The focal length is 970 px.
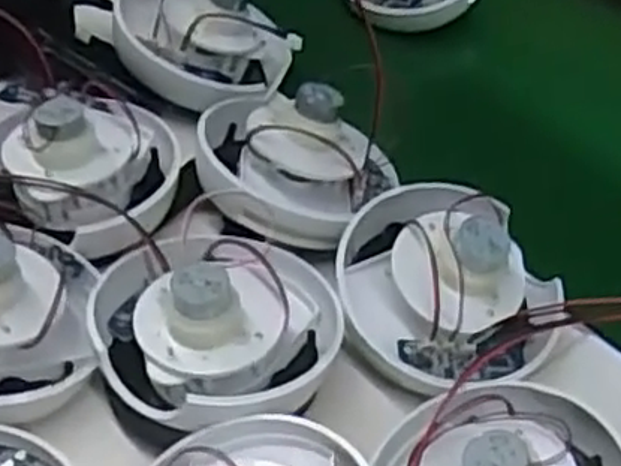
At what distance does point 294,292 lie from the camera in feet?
1.47

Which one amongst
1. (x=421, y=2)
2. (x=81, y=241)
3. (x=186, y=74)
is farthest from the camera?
(x=421, y=2)

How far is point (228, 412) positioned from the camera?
381 mm

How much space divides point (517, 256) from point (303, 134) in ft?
0.40

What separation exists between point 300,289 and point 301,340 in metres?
0.03

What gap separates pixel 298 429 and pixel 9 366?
0.13 m

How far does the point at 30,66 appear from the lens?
1.892 ft

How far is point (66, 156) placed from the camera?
0.47 metres

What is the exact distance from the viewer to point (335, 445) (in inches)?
14.65

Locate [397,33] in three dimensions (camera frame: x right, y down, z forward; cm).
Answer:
(6.0, -13.6, 66.4)

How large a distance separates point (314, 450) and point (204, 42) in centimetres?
26.5

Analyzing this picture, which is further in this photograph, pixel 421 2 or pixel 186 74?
pixel 421 2

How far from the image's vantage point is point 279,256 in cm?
44.7

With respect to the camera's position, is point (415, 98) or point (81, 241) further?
point (415, 98)

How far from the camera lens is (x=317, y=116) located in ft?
1.61

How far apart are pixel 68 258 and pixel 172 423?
0.11 meters

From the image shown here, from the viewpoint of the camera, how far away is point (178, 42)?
54.5 cm

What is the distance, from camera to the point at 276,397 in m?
0.38

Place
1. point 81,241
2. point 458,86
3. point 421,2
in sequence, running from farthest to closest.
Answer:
point 458,86
point 421,2
point 81,241

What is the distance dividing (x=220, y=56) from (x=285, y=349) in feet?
0.69

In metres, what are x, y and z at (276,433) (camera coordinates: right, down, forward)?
(-0.013, 0.078, 0.379)

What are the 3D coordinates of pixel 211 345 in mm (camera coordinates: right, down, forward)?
(-40, 46, 397)
